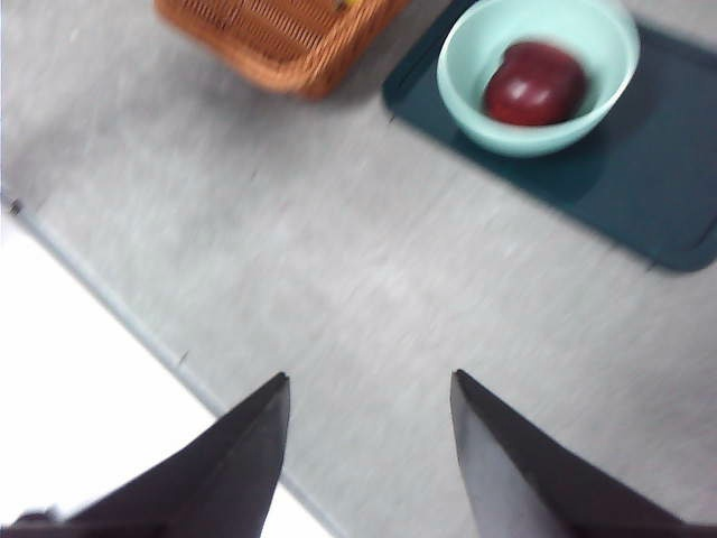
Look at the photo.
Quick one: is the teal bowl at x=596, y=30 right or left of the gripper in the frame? right
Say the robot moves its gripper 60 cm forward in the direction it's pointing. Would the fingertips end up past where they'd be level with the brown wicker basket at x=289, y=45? yes
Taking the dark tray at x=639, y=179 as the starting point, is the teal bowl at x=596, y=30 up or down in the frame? up
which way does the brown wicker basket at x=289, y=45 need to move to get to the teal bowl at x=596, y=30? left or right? right
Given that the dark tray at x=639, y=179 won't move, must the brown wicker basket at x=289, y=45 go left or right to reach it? right
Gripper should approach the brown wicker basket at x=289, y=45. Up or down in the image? up
